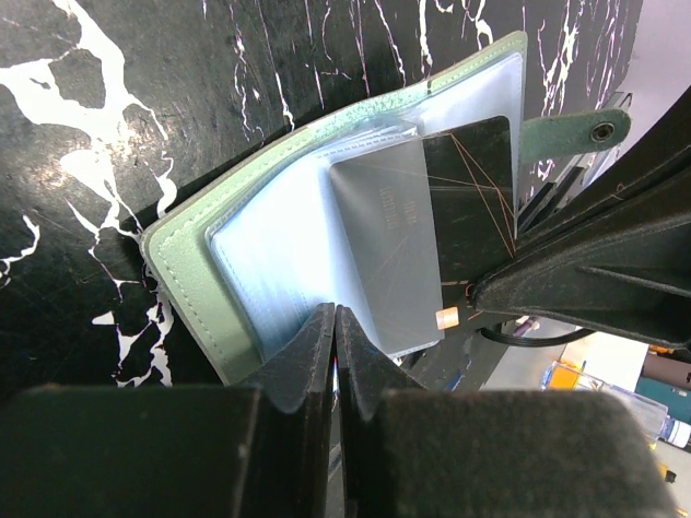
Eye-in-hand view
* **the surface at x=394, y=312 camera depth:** 6 inches
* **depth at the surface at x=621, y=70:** 18 inches
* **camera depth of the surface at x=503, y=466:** 1 inch
